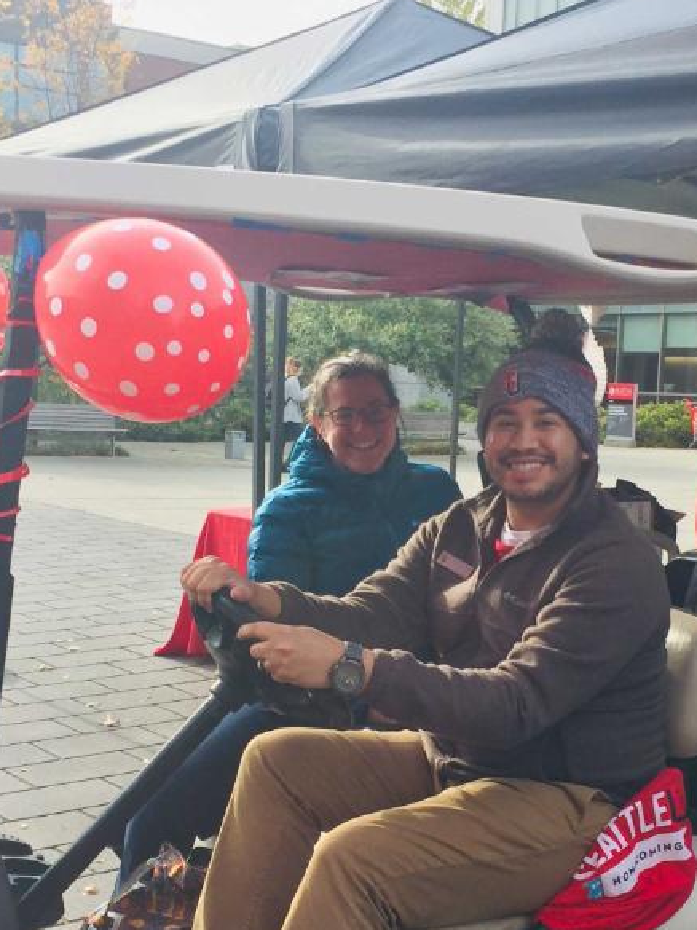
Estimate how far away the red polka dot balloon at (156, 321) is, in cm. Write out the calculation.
Edges: (36, 321), (249, 321)
Real span ≈ 27.3 cm
Span in the image = 249 - 36 = 213 px
Focal length ≈ 1400 px
Distance from the camera = focal length × real span / span in the image = 1400 × 27.3 / 213 = 179.4 cm
